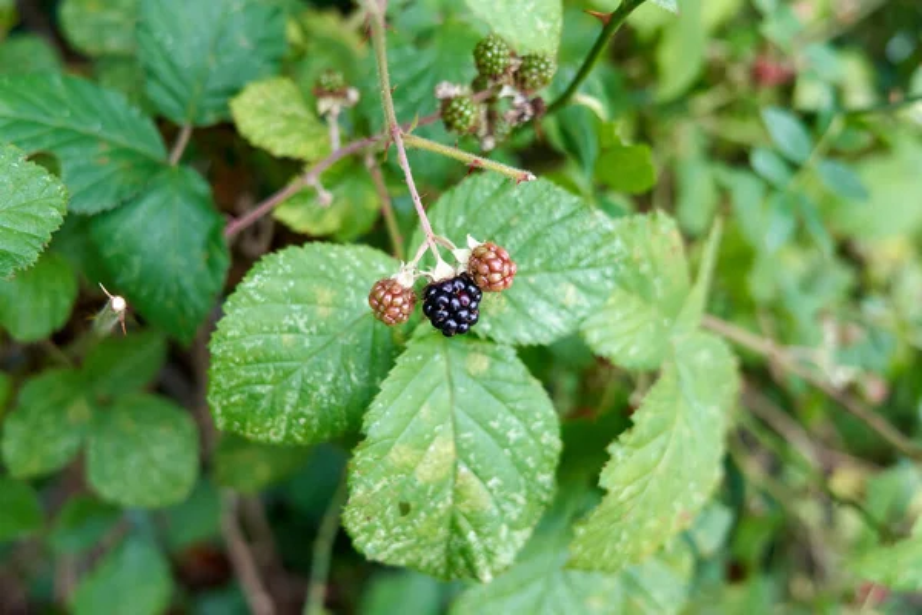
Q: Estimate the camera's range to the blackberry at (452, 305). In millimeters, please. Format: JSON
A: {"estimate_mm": 248}
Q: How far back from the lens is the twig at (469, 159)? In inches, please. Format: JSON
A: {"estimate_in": 10.0}
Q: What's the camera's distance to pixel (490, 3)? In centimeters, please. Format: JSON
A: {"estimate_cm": 24.9}
